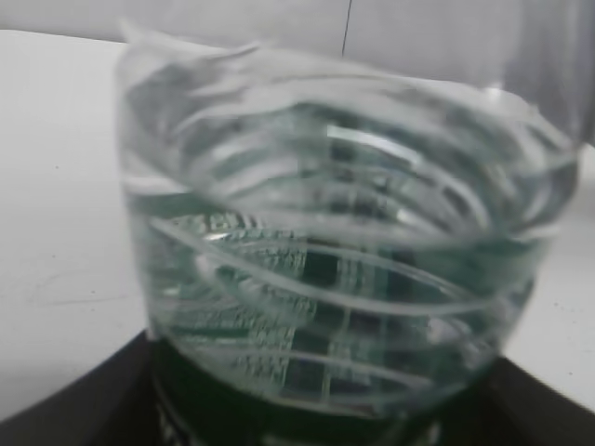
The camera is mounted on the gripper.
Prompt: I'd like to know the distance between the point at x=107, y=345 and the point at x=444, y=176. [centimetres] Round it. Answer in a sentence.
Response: I'd say 25 cm.

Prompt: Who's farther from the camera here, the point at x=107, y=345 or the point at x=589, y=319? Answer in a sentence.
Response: The farther one is the point at x=589, y=319.

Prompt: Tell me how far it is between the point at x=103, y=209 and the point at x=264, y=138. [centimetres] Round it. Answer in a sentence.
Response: I'd say 13 cm.

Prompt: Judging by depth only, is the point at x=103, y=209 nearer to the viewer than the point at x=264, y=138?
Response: yes

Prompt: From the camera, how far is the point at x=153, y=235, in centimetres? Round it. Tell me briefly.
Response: Roughly 20 cm from the viewpoint.

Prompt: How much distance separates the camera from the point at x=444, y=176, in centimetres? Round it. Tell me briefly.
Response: Maybe 32 cm.

